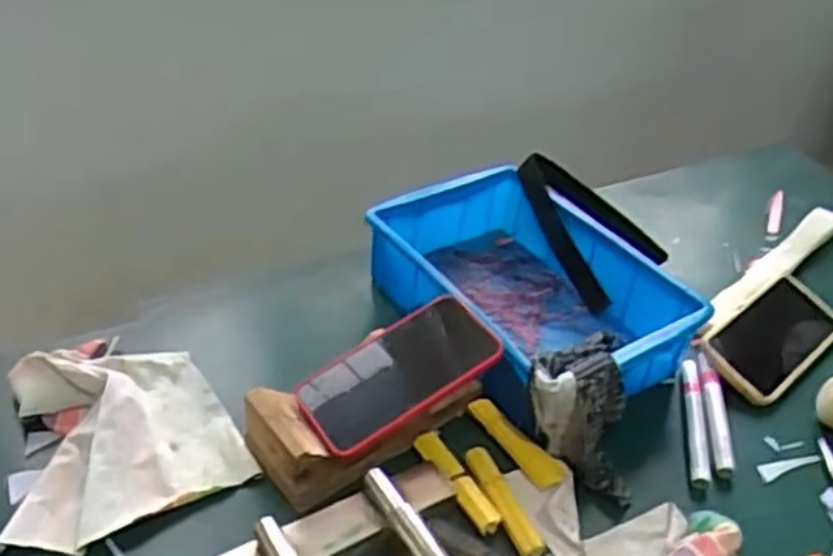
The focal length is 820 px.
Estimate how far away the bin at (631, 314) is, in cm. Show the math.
Opposite edges: (388, 200), (645, 390)
Physical size across the line of sight ≈ 31.9 cm
Size in the image = √((645 − 388)² + (390 − 200)²) = 320 px
Depth = focal length × physical size ÷ size in the image = 820 × 31.9 ÷ 320 = 81.7 cm
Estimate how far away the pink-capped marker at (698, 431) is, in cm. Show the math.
Opposite edges: (691, 358), (701, 489)
Physical size across the line of sight ≈ 11.7 cm
Size in the image = √((701 − 691)² + (489 − 358)²) = 131 px
Depth = focal length × physical size ÷ size in the image = 820 × 11.7 ÷ 131 = 73.2 cm
